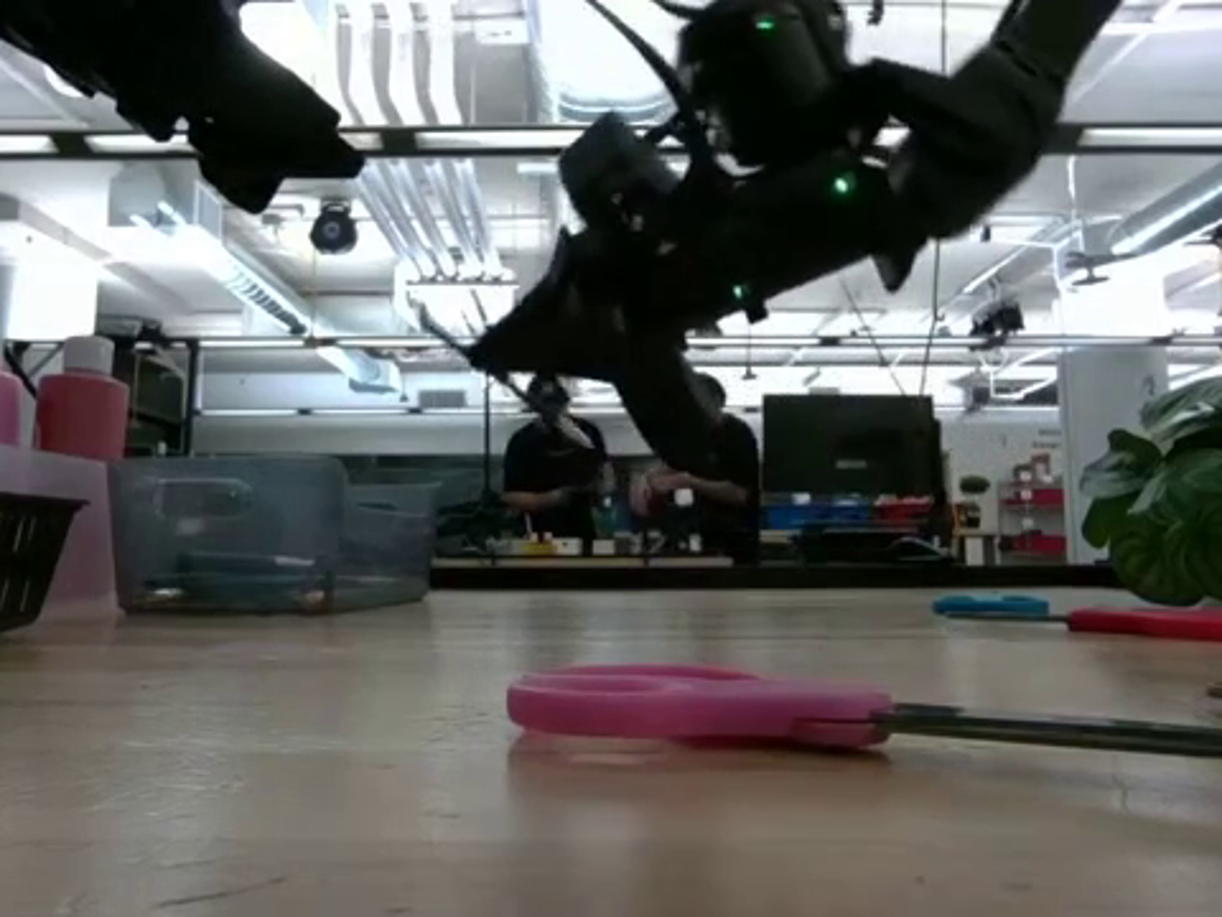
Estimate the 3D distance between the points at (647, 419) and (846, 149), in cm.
15.3
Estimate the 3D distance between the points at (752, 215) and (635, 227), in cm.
6.9
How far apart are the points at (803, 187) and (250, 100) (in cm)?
23.6
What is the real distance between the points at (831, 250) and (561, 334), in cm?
13.0
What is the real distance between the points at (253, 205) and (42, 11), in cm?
15.9
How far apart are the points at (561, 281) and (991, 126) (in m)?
0.200
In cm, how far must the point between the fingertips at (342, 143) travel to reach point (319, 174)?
2.9
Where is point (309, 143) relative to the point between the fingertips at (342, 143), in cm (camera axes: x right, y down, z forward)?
-2.1, -0.8, 2.1
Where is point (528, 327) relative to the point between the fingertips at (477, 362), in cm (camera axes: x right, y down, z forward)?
2.7, -1.8, -0.6
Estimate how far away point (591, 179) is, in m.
0.345
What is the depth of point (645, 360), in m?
0.341
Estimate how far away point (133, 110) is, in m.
0.372
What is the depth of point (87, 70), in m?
0.344
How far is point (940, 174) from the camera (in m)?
0.369
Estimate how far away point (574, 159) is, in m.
0.361
